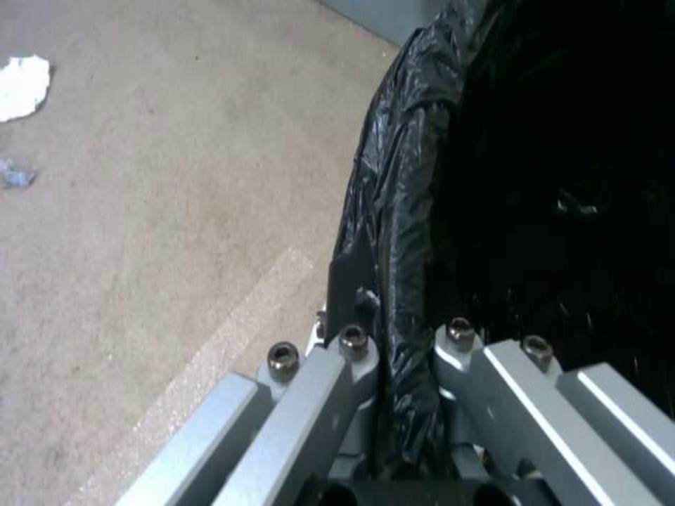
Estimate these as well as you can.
<question>How far does the black bag seen at x=400, y=232 lie from the point of view of this shot? (Unit: m) Number only.</question>
<answer>0.117</answer>
<question>Work out whether the spot at pixel x=183, y=327 or the spot at pixel x=387, y=112 is the more distant one.</question>
<answer>spot at pixel x=183, y=327</answer>
<question>What distance separates the spot at pixel x=366, y=171 from the camera? (Unit: m) Number only.</question>
<answer>0.148</answer>
<question>Given the spot at pixel x=395, y=307 and the spot at pixel x=170, y=327, return the one closer to the camera.</question>
<answer>spot at pixel x=395, y=307</answer>
<question>Looking at this photo, what's the depth of the spot at pixel x=134, y=374? (Unit: m) Number only.</question>
<answer>0.417</answer>
<question>Quick one: depth of the spot at pixel x=20, y=325? (Unit: m) Number only.</question>
<answer>0.477</answer>
<question>Distance from the spot at pixel x=183, y=327 to the black bag seen at x=400, y=232? (Unit: m) Number only.</question>
<answer>0.391</answer>
